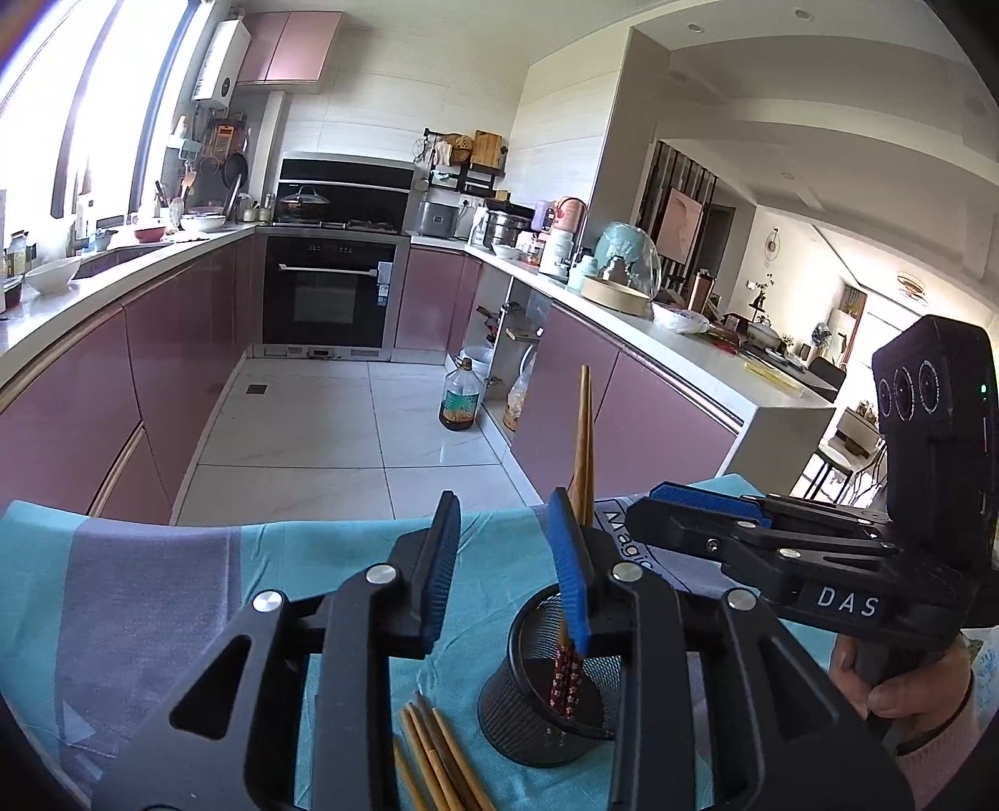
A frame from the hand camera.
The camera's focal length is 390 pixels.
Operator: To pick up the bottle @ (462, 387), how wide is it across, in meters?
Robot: 0.171 meters.
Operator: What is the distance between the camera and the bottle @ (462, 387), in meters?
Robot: 1.692 meters.
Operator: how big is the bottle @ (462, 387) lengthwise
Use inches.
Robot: 13.3 inches.
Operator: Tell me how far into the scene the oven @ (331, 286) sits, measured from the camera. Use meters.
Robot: 1.886 meters.
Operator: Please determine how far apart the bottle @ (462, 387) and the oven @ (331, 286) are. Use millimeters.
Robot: 967 millimeters.
